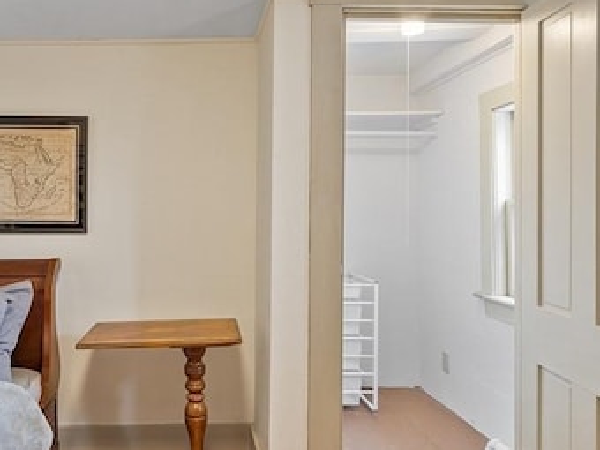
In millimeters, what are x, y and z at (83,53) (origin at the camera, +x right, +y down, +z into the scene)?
(-1082, -858, 2441)

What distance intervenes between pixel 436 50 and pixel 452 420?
7.37 ft

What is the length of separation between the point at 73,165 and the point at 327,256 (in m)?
1.33

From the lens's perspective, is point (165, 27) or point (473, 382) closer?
point (165, 27)

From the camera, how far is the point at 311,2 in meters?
2.06

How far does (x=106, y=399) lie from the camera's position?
8.23 ft

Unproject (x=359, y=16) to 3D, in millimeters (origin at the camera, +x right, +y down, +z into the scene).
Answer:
(221, -836, 2139)

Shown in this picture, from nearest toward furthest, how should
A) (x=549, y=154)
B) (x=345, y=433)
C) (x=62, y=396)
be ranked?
1. (x=549, y=154)
2. (x=62, y=396)
3. (x=345, y=433)

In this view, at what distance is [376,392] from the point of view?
11.1ft

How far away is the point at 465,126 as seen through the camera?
3317mm

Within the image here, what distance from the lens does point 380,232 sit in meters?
3.80

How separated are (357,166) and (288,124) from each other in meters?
1.70

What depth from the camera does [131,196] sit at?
2501 millimetres

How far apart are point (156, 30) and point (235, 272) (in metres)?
1.23

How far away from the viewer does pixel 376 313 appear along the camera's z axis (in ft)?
10.9

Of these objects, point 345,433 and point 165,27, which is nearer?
point 165,27

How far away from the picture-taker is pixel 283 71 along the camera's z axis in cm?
206

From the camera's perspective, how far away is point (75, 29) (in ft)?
7.49

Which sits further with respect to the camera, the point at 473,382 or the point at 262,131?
the point at 473,382

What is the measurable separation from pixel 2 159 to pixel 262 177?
50.7 inches

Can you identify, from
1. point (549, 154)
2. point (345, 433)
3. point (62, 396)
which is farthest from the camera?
point (345, 433)

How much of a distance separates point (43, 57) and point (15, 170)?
58 cm

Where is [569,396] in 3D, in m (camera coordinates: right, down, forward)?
(0.90, 0.58, 1.99)
